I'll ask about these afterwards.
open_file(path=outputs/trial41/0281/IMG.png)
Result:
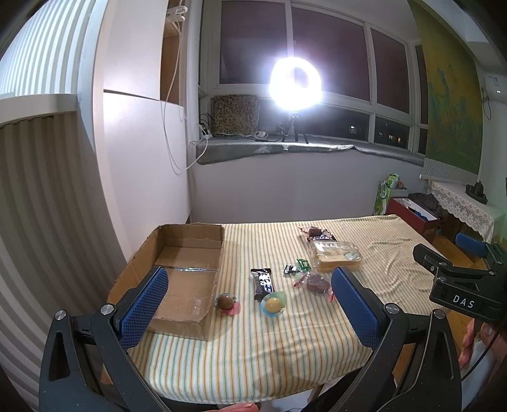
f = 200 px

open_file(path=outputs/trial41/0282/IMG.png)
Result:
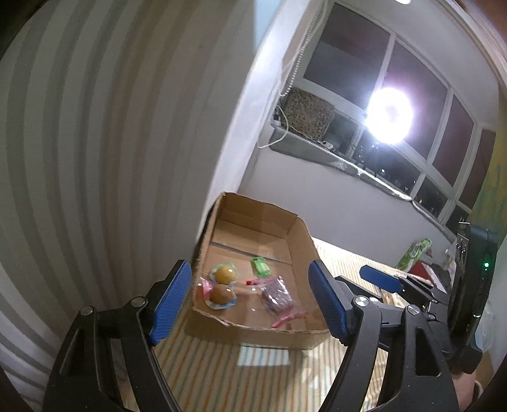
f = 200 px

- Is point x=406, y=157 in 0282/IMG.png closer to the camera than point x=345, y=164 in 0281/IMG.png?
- no
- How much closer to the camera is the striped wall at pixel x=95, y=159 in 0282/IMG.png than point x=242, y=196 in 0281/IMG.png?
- 803 millimeters
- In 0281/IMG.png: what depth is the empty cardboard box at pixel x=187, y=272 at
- roughly 369 millimeters
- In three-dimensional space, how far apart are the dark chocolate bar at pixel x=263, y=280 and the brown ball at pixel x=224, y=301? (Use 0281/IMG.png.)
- roughly 79 millimeters
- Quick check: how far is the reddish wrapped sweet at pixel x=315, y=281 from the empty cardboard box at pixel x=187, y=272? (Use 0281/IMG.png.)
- roughly 248 millimeters
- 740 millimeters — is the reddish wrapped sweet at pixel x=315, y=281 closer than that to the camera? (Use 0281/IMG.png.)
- yes
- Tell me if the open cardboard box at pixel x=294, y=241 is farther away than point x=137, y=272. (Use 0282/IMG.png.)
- yes
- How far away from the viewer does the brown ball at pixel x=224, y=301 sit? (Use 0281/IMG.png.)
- roughly 297 millimeters
